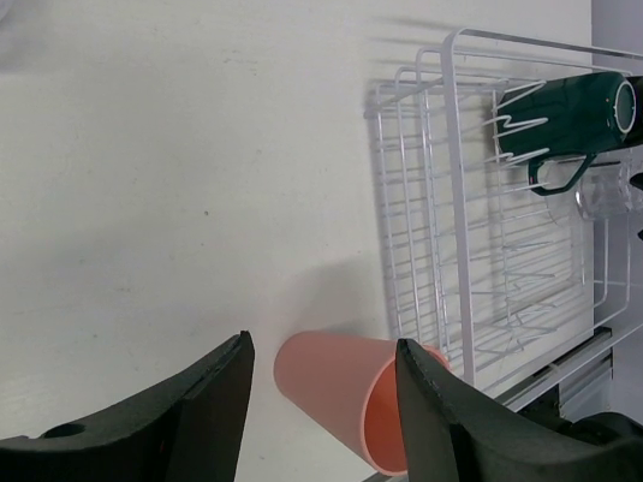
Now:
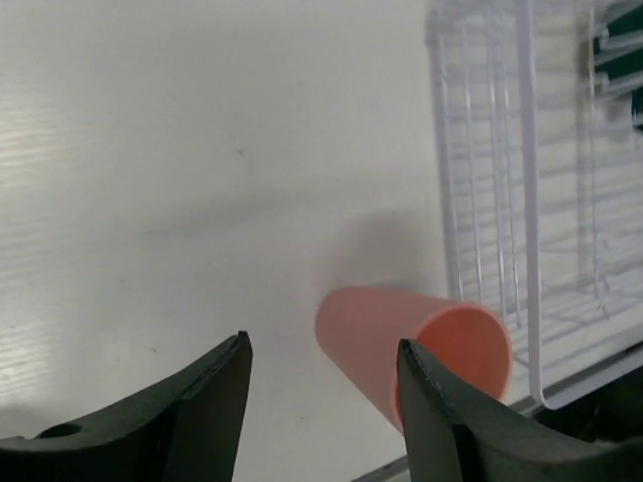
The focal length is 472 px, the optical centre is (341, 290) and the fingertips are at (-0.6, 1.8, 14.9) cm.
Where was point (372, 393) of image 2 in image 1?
[334, 426]
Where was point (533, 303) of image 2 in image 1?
[466, 334]
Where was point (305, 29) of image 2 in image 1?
[261, 104]
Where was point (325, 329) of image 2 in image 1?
[283, 372]
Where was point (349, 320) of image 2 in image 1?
[309, 363]
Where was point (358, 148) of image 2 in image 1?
[309, 208]
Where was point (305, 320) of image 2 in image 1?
[265, 364]
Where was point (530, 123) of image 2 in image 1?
[459, 180]
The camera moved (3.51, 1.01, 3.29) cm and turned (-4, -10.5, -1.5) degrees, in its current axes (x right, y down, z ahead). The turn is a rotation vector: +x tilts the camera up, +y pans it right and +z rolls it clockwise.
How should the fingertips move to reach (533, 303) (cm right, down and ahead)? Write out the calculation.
In image 1: (466, 334)
Lens distortion: small
Without the rotation = (466, 334) rotated by (4, 10.5, 1.5) degrees = (563, 307)
Parallax in x = 563 - 533 = 30 px
Pixels from centre = 563 - 341 = 222 px
Depth = (focal length · move right - pixels from centre · move ahead) / parallax = (472 · 3.51 - 222 · 3.29) / 30 = (1656.72 - 730.38) / 30 = 926.34 / 30 = 30.9 cm
Right of the camera = (x - centre x) · depth / focal length = (533 - 341) · 30.9 / 472 = 12.6 cm
Down from the camera = (y - centre y) · depth / focal length = (303 - 290) · 30.9 / 472 = 0.9 cm
Offset = (right, down, depth) - fingertips = (12.6, 0.9, 30.9) - (-0.6, 1.8, 14.9) = (13.2, -0.9, 16.0) cm
Would closing now pinch that exact spot? no
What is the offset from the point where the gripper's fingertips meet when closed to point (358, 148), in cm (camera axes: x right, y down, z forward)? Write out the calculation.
In image 1: (309, 208)
Lens distortion: small
Without the rotation = (309, 208) rotated by (4, 10.5, 1.5) degrees = (399, 173)
Parallax in x = 399 - 358 = 41 px
Pixels from centre = 399 - 341 = 58 px
Depth = (focal length · move right - pixels from centre · move ahead) / parallax = (472 · 3.51 - 58 · 3.29) / 41 = (1656.72 - 190.82) / 41 = 1465.9 / 41 = 35.8 cm
Right of the camera = (x - centre x) · depth / focal length = (358 - 341) · 35.8 / 472 = 1.3 cm
Down from the camera = (y - centre y) · depth / focal length = (148 - 290) · 35.8 / 472 = -10.8 cm
Offset = (right, down, depth) - fingertips = (1.3, -10.8, 35.8) - (-0.6, 1.8, 14.9) = (1.9, -12.6, 20.9) cm
Would closing now pinch that exact spot? no
